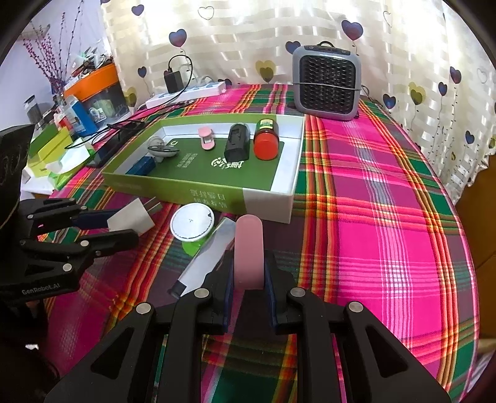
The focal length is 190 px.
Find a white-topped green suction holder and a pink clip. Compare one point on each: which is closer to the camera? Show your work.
White-topped green suction holder: at (192, 224), depth ~ 13.3 cm
Pink clip: at (248, 251), depth ~ 11.1 cm
Comparison: 11.1 < 13.3
Answer: pink clip
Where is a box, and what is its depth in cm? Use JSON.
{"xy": [216, 192], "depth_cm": 15.5}
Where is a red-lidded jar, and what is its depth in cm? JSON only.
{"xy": [266, 141], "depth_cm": 19.7}
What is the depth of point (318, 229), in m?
0.152
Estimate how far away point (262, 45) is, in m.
0.391
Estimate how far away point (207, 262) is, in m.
0.131
